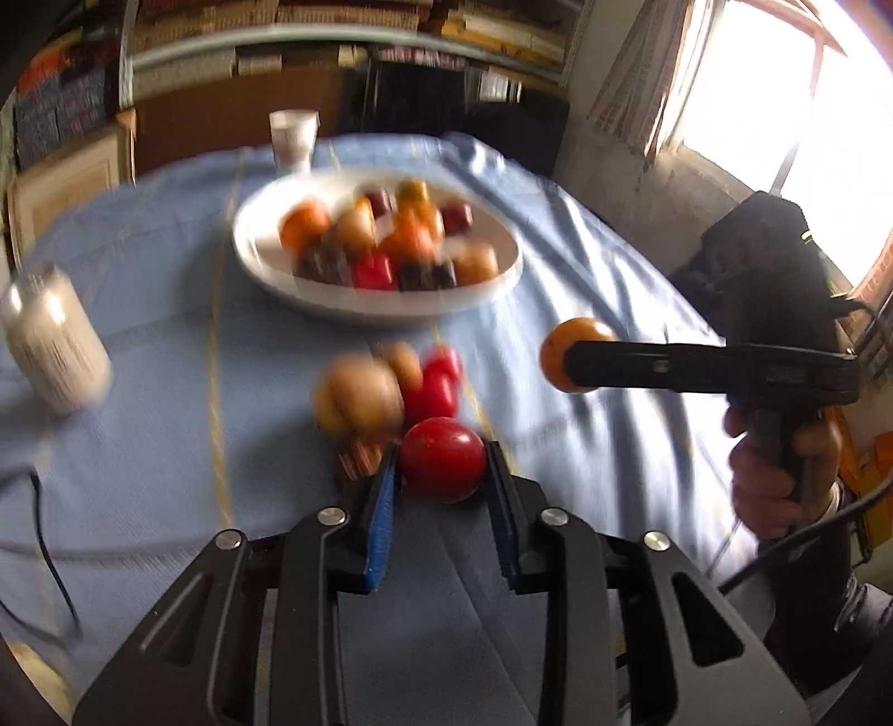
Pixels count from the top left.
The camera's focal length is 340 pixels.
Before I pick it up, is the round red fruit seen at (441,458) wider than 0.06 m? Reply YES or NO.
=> NO
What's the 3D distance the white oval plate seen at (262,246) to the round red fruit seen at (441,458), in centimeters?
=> 24.9 cm
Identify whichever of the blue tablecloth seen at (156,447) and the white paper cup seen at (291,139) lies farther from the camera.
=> the white paper cup
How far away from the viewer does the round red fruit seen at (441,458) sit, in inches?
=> 4.2 in
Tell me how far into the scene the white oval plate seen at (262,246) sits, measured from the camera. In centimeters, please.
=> 25.1 cm
